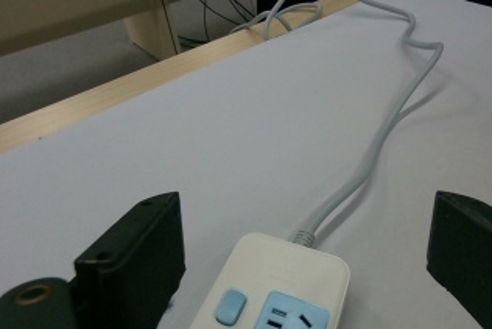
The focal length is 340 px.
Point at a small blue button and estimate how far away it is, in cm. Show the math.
Pixel: (232, 301)
Edge pixels: (222, 323), (238, 291)
Apparent span = sqrt((238 - 222)^2 + (323 - 291)^2) = 36 px
Physical span ≈ 1.8 cm
Distance from the camera = focal length * physical span / apparent span = 340 * 1.8 / 36 = 17.0 cm
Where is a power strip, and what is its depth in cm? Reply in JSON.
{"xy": [262, 328], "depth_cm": 17.1}
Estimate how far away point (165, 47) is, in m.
1.487
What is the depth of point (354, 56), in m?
0.434
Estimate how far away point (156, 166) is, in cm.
30.4
